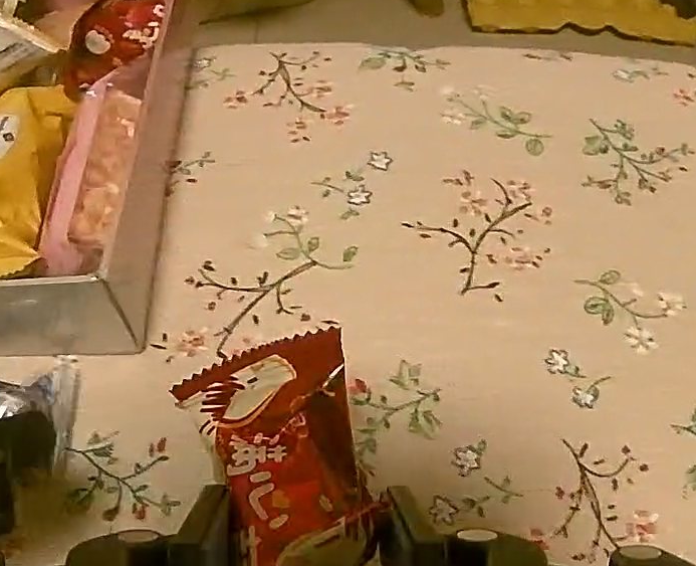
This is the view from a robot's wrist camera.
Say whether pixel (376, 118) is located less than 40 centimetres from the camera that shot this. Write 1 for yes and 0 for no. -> 1
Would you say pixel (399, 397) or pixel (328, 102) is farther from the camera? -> pixel (328, 102)
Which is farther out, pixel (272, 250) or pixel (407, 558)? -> pixel (272, 250)
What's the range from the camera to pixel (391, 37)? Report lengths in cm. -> 80.3 centimetres
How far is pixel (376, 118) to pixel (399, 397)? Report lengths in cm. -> 12.5 centimetres
